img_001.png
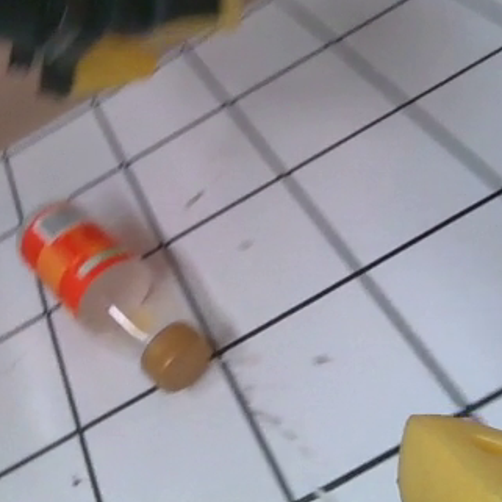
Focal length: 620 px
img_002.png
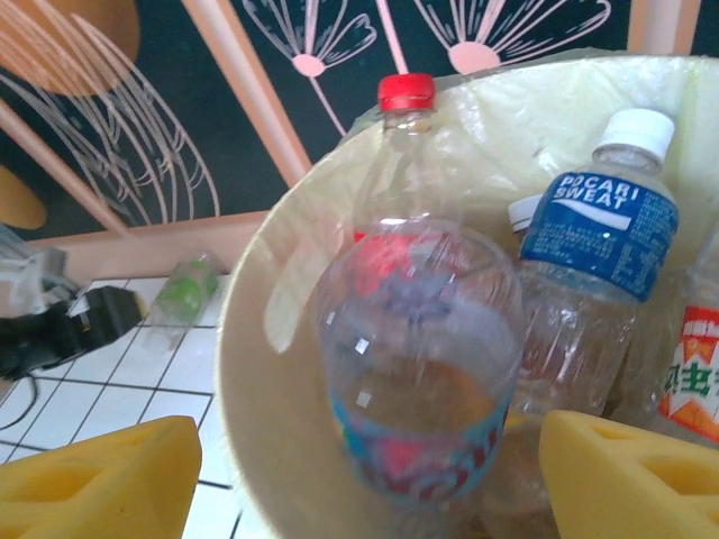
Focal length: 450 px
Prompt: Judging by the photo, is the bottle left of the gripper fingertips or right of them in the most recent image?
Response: right

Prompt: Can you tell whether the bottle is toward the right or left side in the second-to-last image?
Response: left

